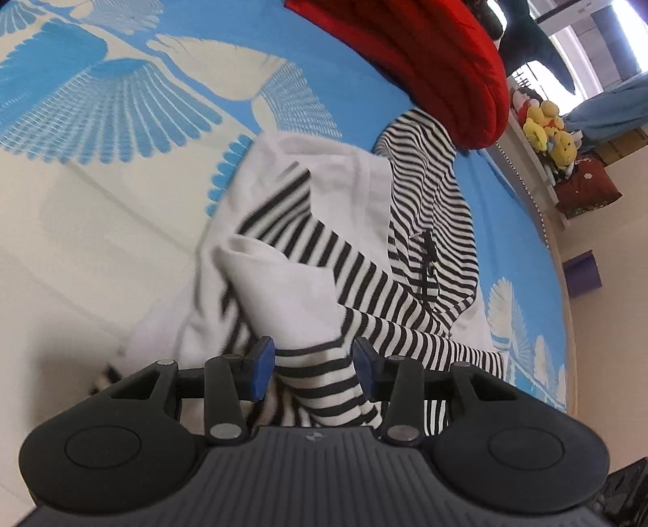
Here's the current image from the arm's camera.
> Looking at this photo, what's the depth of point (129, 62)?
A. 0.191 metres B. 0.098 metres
A
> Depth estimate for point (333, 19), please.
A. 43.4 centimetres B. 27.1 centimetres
A
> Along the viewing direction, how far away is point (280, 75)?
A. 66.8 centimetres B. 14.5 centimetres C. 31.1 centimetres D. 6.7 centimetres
C
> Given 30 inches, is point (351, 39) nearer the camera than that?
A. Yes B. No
A
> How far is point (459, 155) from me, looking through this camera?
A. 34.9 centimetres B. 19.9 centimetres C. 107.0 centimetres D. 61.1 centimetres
D
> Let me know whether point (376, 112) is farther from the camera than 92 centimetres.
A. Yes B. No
B
